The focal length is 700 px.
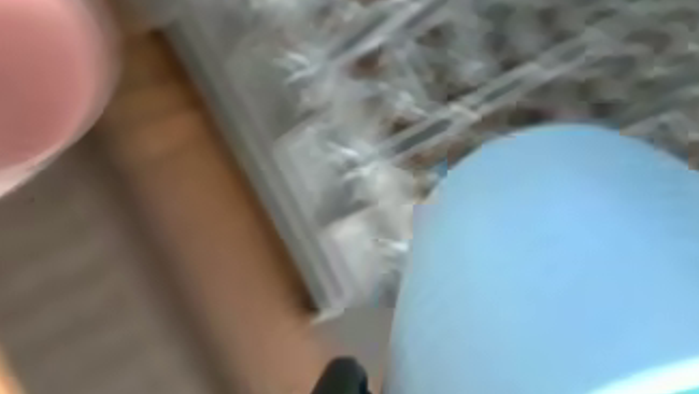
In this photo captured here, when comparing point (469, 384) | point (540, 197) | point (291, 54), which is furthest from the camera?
point (291, 54)

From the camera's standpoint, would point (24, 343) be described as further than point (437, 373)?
Yes

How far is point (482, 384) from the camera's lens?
0.06m

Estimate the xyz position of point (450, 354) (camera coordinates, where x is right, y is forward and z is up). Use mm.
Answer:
(10, 71, -16)

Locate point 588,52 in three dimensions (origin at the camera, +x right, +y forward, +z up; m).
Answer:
(0.158, 0.449, 0.095)

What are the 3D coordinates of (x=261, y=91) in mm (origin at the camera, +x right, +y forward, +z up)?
(-35, 281, 43)

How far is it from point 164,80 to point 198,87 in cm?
1.7

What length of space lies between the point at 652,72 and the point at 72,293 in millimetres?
394

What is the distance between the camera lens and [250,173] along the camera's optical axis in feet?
1.09

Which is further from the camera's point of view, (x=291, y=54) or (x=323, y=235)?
(x=323, y=235)

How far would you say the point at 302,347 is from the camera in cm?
33.1

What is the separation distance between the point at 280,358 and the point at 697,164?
1.046 feet

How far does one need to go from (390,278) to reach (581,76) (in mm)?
233

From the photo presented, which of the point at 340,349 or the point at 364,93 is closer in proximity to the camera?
the point at 340,349

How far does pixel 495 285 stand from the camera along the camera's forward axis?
7.5cm

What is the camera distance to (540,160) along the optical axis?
10.4 centimetres

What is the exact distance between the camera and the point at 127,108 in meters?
0.31

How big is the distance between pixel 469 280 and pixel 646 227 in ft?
0.07

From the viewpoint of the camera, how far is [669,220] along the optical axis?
73 mm

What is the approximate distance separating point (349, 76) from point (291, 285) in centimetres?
10.9

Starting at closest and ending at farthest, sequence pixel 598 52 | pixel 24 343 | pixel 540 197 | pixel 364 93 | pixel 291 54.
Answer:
pixel 540 197, pixel 291 54, pixel 24 343, pixel 364 93, pixel 598 52

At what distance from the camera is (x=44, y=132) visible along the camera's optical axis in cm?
21.7

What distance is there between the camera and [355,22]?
361mm
